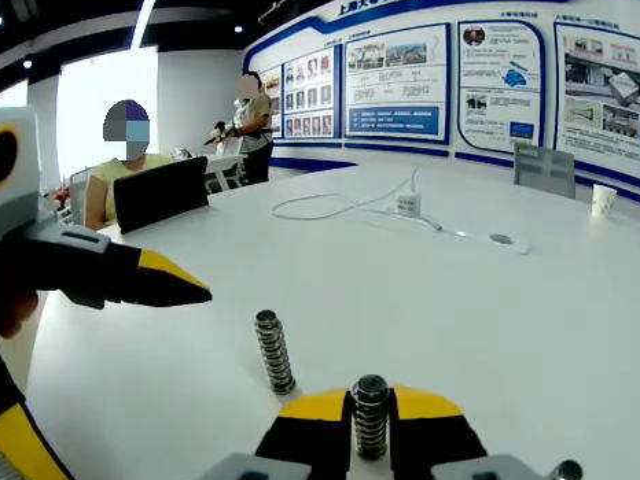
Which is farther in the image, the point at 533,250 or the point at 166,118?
the point at 166,118

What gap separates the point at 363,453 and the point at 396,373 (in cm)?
6.6

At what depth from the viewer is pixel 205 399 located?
0.519 ft

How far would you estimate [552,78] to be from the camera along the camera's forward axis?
1228mm

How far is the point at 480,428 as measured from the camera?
0.389 ft

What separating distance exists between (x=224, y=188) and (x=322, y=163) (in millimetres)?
1478

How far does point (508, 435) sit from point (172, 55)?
510.6cm

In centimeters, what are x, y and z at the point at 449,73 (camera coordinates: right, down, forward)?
(95.5, -134.5, 183.5)

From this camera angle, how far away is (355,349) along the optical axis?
0.199 meters

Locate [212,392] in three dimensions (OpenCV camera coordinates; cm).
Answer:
(-7.6, 9.9, 16.4)

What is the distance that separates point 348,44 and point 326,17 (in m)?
0.583

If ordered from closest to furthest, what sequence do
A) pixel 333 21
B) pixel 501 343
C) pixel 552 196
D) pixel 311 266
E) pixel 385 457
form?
pixel 385 457
pixel 501 343
pixel 311 266
pixel 552 196
pixel 333 21

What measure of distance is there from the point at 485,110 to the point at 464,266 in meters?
2.018

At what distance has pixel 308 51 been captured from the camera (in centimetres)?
296.0

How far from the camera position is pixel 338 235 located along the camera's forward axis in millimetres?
418

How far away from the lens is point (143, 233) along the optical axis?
0.504 metres

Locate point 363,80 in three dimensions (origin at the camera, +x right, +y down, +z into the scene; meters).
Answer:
(0.363, -1.583, 2.516)

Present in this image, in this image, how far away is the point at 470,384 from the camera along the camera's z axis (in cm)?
15.1

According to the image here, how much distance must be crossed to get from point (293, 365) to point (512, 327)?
18.1cm

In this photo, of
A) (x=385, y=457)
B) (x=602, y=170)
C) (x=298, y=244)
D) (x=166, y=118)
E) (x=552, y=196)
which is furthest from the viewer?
(x=166, y=118)

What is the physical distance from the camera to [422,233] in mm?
406

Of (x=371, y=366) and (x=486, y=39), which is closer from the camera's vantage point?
(x=371, y=366)

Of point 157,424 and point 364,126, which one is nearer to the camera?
point 157,424
